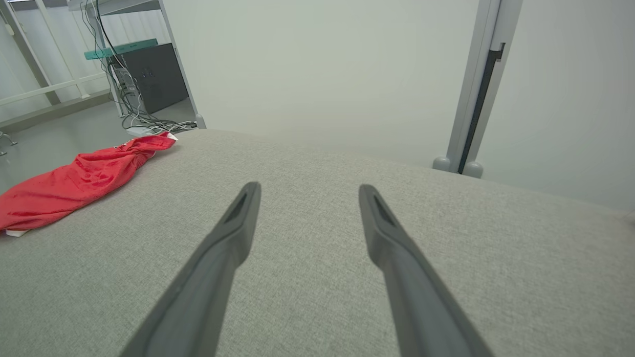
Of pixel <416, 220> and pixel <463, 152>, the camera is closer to pixel <416, 220>.
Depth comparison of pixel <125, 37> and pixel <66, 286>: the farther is pixel <125, 37>.
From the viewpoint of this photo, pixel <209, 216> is 29.9 cm away.
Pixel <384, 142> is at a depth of 68.8 cm.
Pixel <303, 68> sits 70.1 cm from the camera.
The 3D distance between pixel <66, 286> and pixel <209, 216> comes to 15.4 cm.
